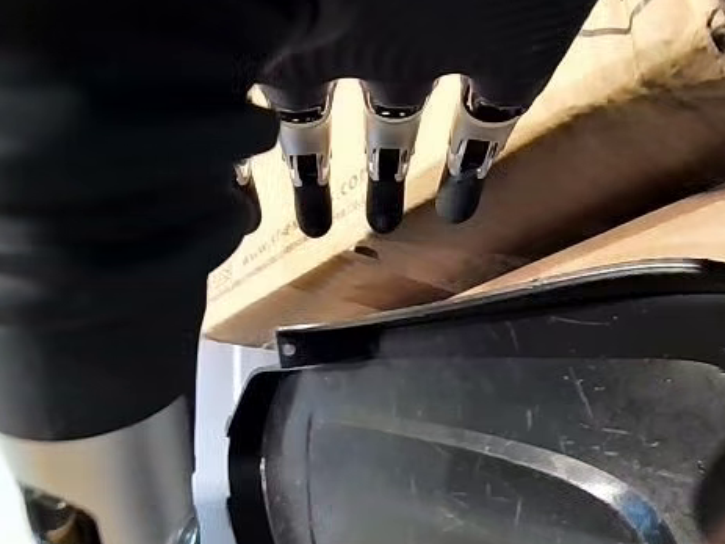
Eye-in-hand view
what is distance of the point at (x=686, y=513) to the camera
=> Looks like 11.9 centimetres.
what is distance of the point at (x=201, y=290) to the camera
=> Looks like 6.3 centimetres.
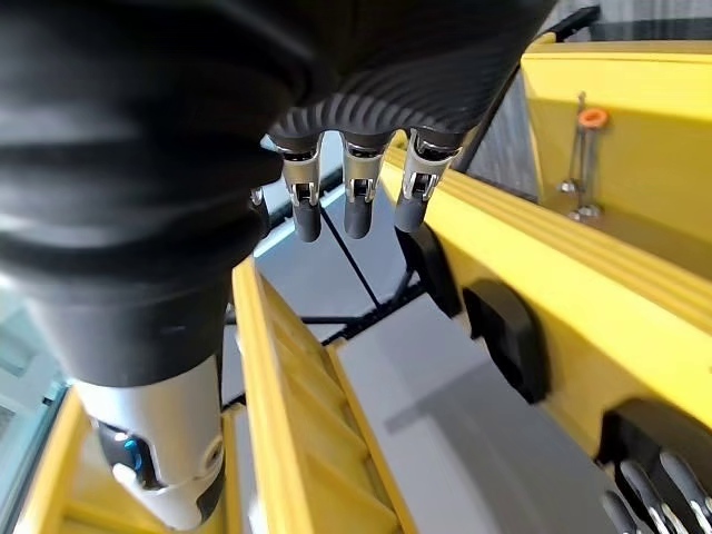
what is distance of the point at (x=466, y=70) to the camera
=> Looks like 6.9 centimetres.
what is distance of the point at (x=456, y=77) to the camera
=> Looks like 7.1 centimetres.
